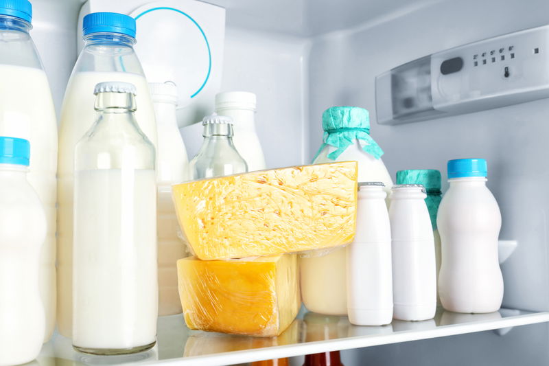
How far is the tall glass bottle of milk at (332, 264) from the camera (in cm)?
78.6
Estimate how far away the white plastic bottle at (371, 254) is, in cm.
68.3
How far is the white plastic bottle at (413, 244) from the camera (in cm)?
71.5
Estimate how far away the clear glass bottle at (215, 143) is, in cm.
77.8
